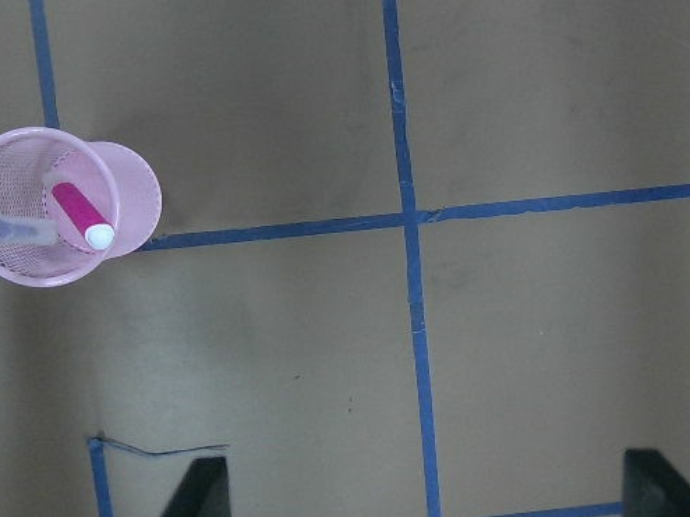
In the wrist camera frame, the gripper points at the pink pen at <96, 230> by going up.
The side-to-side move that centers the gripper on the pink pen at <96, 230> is 16.3cm to the left.
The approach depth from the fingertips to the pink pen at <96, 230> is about 19.7cm.
